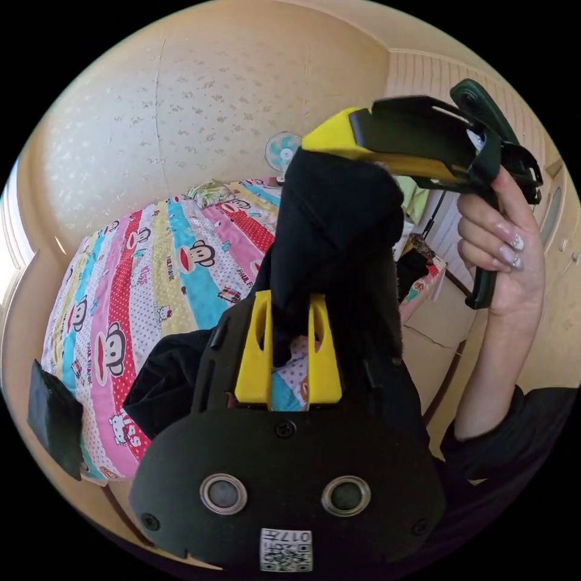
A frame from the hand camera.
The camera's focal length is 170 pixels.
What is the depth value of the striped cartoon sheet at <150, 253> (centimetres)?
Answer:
Roughly 58.0 cm.
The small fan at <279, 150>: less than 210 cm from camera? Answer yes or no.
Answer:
yes
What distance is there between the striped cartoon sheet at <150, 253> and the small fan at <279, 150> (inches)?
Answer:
Roughly 46.5 in in a straight line.
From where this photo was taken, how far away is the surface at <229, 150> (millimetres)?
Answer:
The surface at <229, 150> sits about 1027 mm away.
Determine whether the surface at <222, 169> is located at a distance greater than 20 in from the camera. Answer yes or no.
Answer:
yes
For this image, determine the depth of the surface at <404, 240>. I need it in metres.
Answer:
About 0.550 m from the camera.
